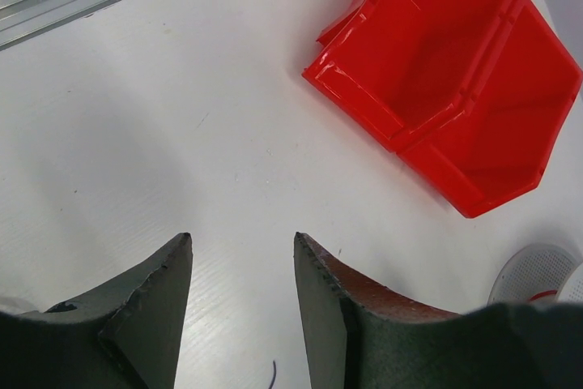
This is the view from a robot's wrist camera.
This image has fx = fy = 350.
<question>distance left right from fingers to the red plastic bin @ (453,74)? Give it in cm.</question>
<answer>18.5 cm right to line up with the red plastic bin.</answer>
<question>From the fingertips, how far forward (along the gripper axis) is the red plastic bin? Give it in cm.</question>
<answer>Around 20.7 cm to go.</answer>
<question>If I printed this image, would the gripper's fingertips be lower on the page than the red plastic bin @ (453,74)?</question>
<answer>Yes.</answer>
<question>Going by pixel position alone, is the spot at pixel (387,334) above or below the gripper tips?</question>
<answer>In the photo, the spot at pixel (387,334) is below the gripper tips.</answer>
